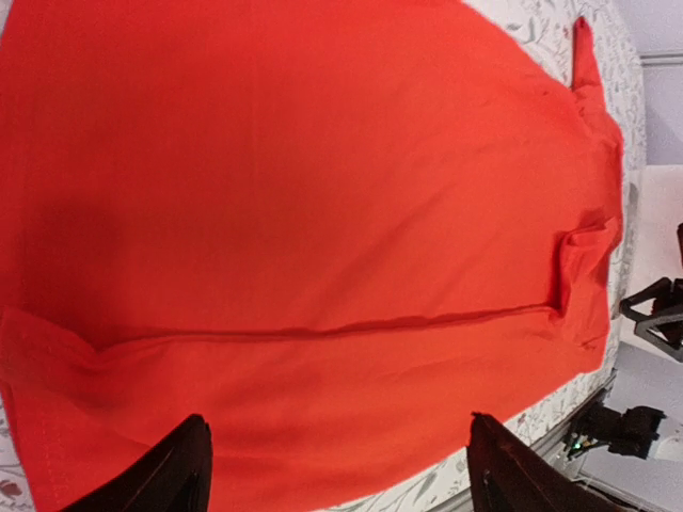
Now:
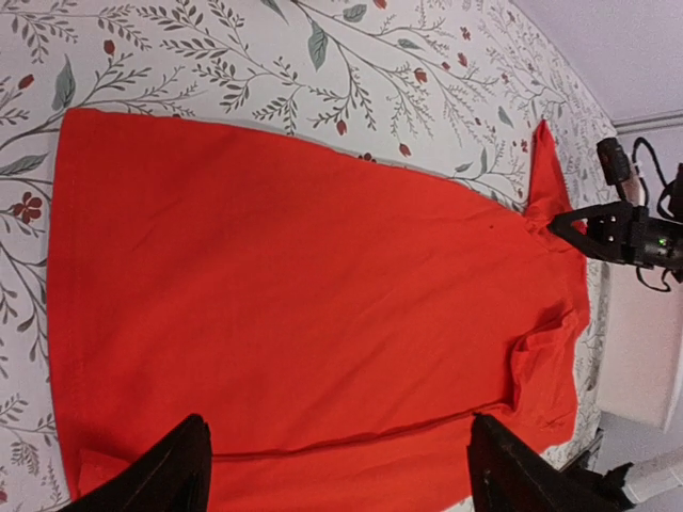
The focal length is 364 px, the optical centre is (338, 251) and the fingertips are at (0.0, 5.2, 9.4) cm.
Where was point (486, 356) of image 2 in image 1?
[537, 245]
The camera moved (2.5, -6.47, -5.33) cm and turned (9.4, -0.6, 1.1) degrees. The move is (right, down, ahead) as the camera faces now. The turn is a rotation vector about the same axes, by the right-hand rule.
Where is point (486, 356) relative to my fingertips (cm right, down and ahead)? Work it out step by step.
In image 1: (537, 245)
Lens distortion: too large to triangulate
Estimated depth ≈ 31.7 cm
Right of the camera ≈ 14.0 cm
Down from the camera ≈ 10.0 cm
From the fingertips = (right, down, depth) - fingertips = (14.0, 10.0, 31.7) - (0.0, 5.2, 9.4) = (14.0, 4.8, 22.3) cm
Between the fingers? no
